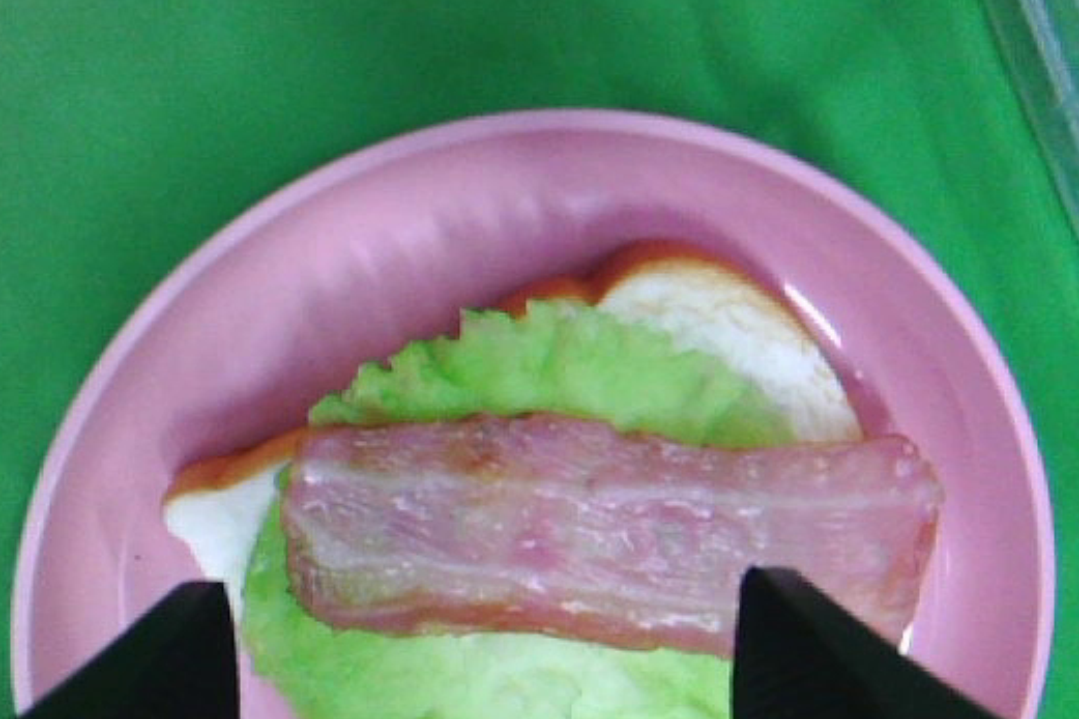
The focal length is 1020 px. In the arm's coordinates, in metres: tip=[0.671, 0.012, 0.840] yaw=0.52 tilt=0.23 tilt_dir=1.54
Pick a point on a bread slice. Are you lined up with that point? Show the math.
Bread slice: pixel (669, 286)
Going straight down, the gripper lands at: (423, 477)
Gap right in the image ≈ 0.049 m
Gap up in the image ≈ 0.035 m
Image right, in the arm's axes = (cos(yaw), sin(yaw)) = (cos(0.52), sin(0.52)) = (0.868, 0.497)
Image up, in the arm's axes = (-sin(yaw), cos(yaw)) = (-0.497, 0.868)
Move = gap right × image right + gap up × image up = 0.049 × (0.868, 0.497) + 0.035 × (-0.497, 0.868) = (0.025, 0.055) m
Goal = tip + move = (0.671, 0.012) + (0.025, 0.055) = (0.696, 0.067) m
Length of the move = √(0.025² + 0.055²) = 0.060 m
Lined up (within 0.02 m)? 0.060 ≥ 0.02, so no
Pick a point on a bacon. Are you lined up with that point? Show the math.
Bacon: pixel (535, 525)
Going straight down, the gripper lands at: (423, 477)
Gap right in the image ≈ 0.021 m
Gap up in the image ≈ -0.010 m
Image right, in the arm's axes = (cos(yaw), sin(yaw)) = (cos(0.52), sin(0.52)) = (0.868, 0.497)
Image up, in the arm's axes = (-sin(yaw), cos(yaw)) = (-0.497, 0.868)
Move = gap right × image right + gap up × image up = 0.021 × (0.868, 0.497) + (-0.010) × (-0.497, 0.868) = (0.023, 0.002) m
Goal = tip + move = (0.671, 0.012) + (0.023, 0.002) = (0.694, 0.014) m
Length of the move = √(0.023² + 0.002²) = 0.023 m
Lined up (within 0.02 m)? 0.023 ≥ 0.02, so no
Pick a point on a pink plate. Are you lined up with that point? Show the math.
Pink plate: pixel (361, 257)
Going straight down, the gripper lands at: (423, 477)
Gap right in the image ≈ -0.012 m
Gap up in the image ≈ 0.040 m
Image right, in the arm's axes = (cos(yaw), sin(yaw)) = (cos(0.52), sin(0.52)) = (0.868, 0.497)
Image up, in the arm's axes = (-sin(yaw), cos(yaw)) = (-0.497, 0.868)
Move = gap right × image right + gap up × image up = -0.012 × (0.868, 0.497) + 0.040 × (-0.497, 0.868) = (-0.030, 0.029) m
Goal = tip + move = (0.671, 0.012) + (-0.030, 0.029) = (0.641, 0.041) m
Length of the move = √((-0.030)² + 0.029²) = 0.042 m
Lined up (within 0.02 m)? 0.042 ≥ 0.02, so no
